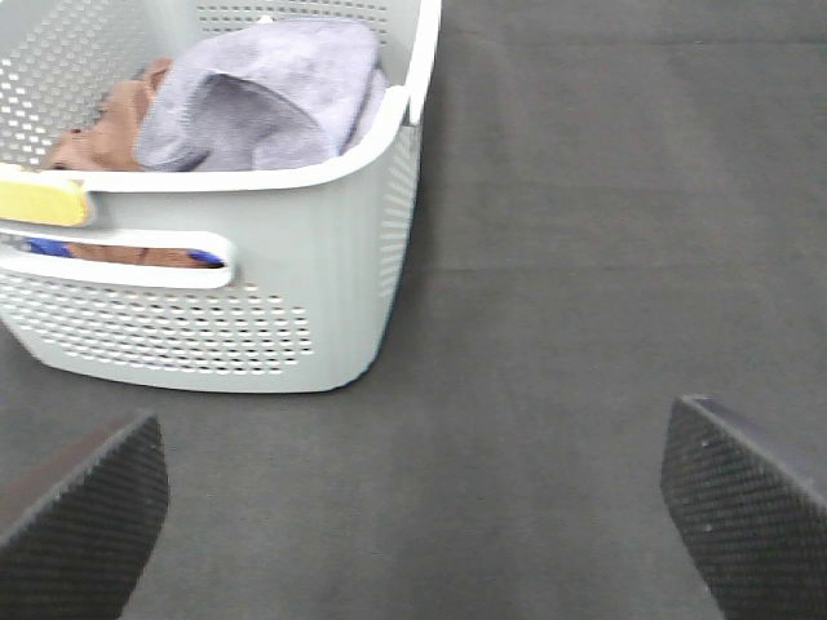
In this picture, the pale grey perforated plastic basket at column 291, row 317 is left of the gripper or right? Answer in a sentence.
The pale grey perforated plastic basket at column 291, row 317 lies to the gripper's left.

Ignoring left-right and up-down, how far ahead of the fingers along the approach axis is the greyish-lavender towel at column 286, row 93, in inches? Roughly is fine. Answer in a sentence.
The along-axis distance from the fingertips to the greyish-lavender towel at column 286, row 93 works out to 15 in.

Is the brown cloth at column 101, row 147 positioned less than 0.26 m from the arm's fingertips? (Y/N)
N

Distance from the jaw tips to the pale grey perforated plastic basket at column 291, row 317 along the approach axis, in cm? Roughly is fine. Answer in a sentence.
The approach-axis offset between the TCP and the pale grey perforated plastic basket at column 291, row 317 is 20 cm.

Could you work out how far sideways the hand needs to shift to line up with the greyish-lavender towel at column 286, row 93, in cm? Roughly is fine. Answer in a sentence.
The arm's lateral step to align the jaws with the greyish-lavender towel at column 286, row 93 is 9 cm to the left.

